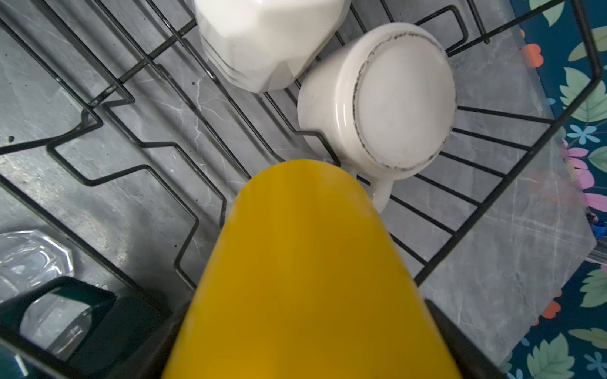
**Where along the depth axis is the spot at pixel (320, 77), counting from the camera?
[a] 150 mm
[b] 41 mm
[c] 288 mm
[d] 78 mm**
a

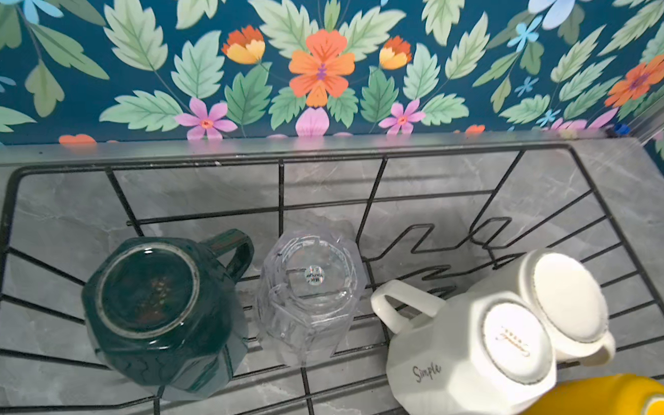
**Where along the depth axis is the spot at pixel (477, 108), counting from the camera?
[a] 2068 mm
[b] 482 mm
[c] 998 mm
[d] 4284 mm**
b

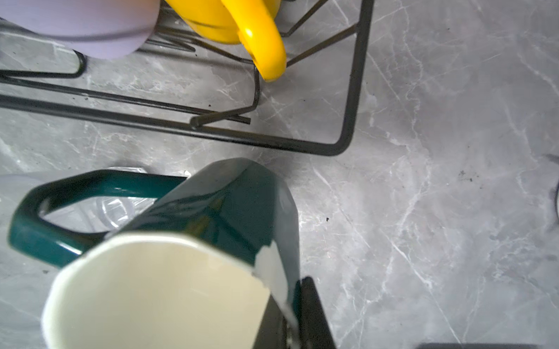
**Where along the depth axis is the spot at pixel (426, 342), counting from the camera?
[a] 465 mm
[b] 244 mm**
b

